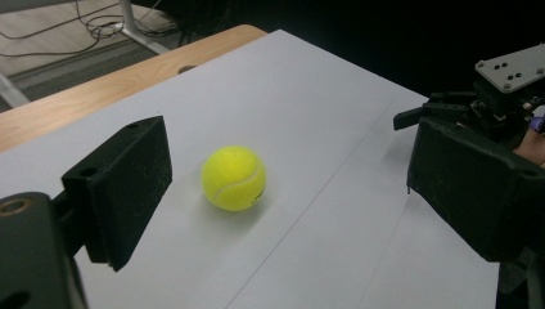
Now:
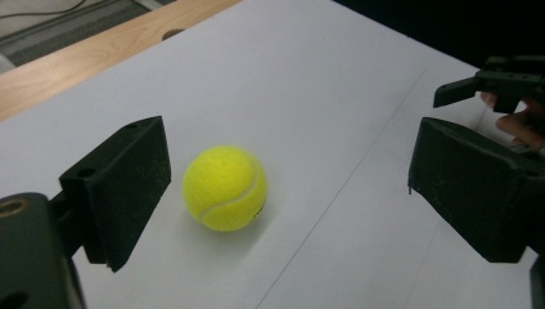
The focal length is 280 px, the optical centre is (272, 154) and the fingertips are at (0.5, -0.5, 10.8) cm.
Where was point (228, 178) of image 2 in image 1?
[237, 165]
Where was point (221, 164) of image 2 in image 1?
[233, 155]
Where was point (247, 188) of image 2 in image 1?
[251, 174]
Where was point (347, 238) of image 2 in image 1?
[329, 222]
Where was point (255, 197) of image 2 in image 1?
[257, 181]
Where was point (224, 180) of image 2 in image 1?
[234, 166]
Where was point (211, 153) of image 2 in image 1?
[225, 149]
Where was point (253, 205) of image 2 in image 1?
[256, 188]
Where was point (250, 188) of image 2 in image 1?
[253, 174]
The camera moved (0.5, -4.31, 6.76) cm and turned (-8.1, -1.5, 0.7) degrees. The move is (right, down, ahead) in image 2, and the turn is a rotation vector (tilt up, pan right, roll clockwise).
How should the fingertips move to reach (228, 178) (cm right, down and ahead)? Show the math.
Match in image 1: (237, 165)
Lens distortion: small
With the camera's turn undone = (237, 165) rotated by (8.1, 1.5, -0.7) degrees = (244, 126)
Shift in y = 126 - 178 = -52 px
Pixels from centre = 126 - 154 = -28 px
Depth = (focal length * move down - pixels from centre * move ahead) / shift = (280 * (-4.31) - (-28) * 6.76) / (-52) = (-1206.8 - (-189.28)) / (-52) = -1017.52 / (-52) = 19.6 cm
Right of the camera = (x - centre x) * depth / focal length = (228 - 272) * 19.6 / 280 = -3.1 cm
Down from the camera = (y - centre y) * depth / focal length = (178 - 154) * 19.6 / 280 = 1.7 cm
Offset = (right, down, depth) - fingertips = (-3.1, 1.7, 19.6) - (0.5, -0.5, 10.8) = (-3.6, 2.2, 8.8) cm
Is that point where the fingertips would close? no
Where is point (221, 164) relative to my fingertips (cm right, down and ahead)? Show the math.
Match in image 1: (233, 155)
Lens distortion: small
With the camera's turn undone = (233, 155) rotated by (8.1, 1.5, -0.7) degrees = (240, 116)
Shift in y = 116 - 164 = -48 px
Pixels from centre = 116 - 154 = -38 px
Depth = (focal length * move down - pixels from centre * move ahead) / shift = (280 * (-4.31) - (-38) * 6.76) / (-48) = (-1206.8 - (-256.88)) / (-48) = -949.92 / (-48) = 19.8 cm
Right of the camera = (x - centre x) * depth / focal length = (221 - 272) * 19.8 / 280 = -3.6 cm
Down from the camera = (y - centre y) * depth / focal length = (164 - 154) * 19.8 / 280 = 0.7 cm
Offset = (right, down, depth) - fingertips = (-3.6, 0.7, 19.8) - (0.5, -0.5, 10.8) = (-4.1, 1.2, 9.0) cm
Is that point where the fingertips would close? no
